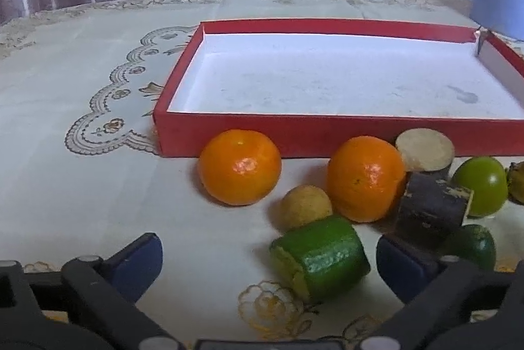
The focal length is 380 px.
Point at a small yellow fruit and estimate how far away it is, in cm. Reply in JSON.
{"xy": [307, 203], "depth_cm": 18.1}
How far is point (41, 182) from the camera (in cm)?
22.5
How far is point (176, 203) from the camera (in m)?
0.211
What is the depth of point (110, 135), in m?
0.269
